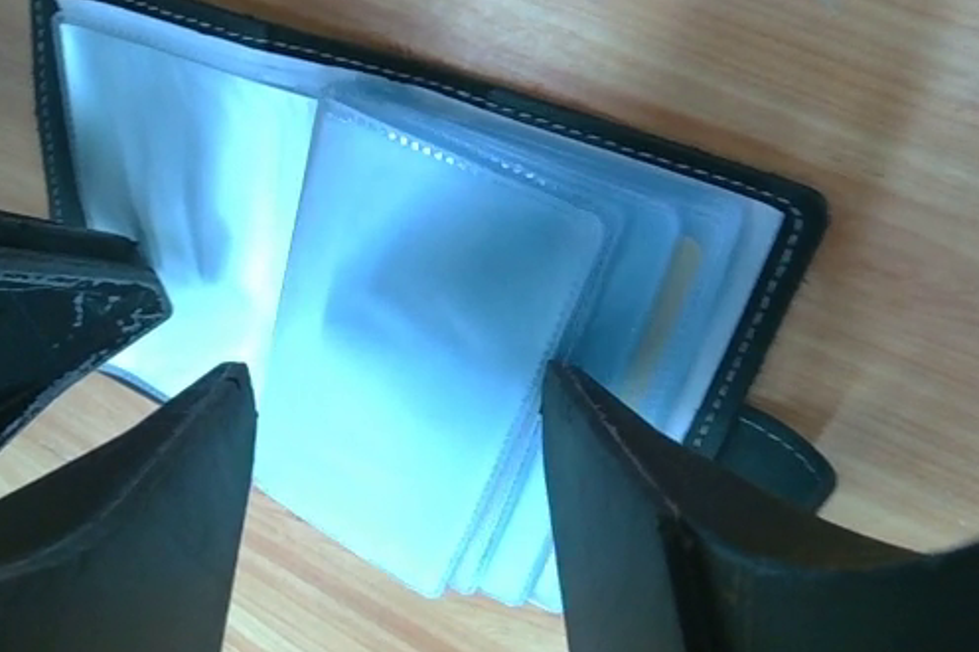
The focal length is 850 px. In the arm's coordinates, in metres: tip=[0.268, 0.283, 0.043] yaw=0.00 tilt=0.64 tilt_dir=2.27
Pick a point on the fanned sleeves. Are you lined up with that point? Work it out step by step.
Fanned sleeves: pixel (433, 309)
Where the gripper would land if lowered vertically: (392, 355)
Gap right in the picture ≈ 0.008 m
Gap up in the picture ≈ 0.011 m
Picture right, in the arm's axes = (cos(yaw), sin(yaw)) = (cos(0.00), sin(0.00)) = (1.000, 0.000)
Picture up, in the arm's axes = (-sin(yaw), cos(yaw)) = (0.000, 1.000)
Move = gap right × picture right + gap up × picture up = 0.008 × (1.000, 0.000) + 0.011 × (0.000, 1.000) = (0.008, 0.011) m
New position = tip + move = (0.268, 0.283) + (0.008, 0.011) = (0.276, 0.294) m
Distance to move = √(0.008² + 0.011²) = 0.014 m
Lined up (within 0.02 m)? 0.014 < 0.02, so yes
